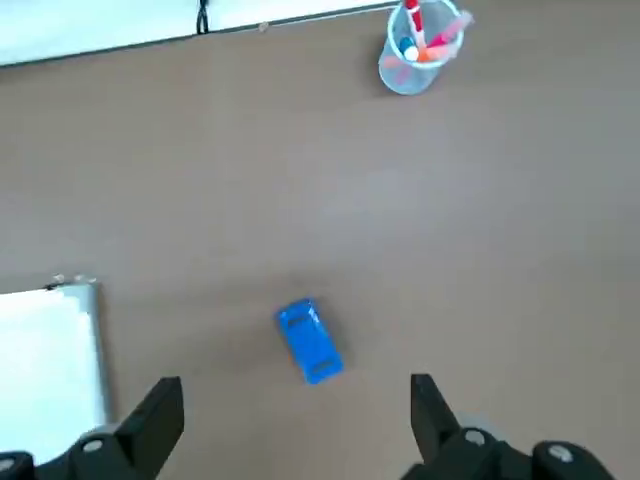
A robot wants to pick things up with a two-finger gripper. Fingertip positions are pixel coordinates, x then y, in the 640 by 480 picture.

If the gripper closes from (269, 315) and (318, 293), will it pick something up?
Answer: No

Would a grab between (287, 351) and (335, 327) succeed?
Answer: Yes

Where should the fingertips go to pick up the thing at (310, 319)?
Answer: [[287, 349], [334, 326]]

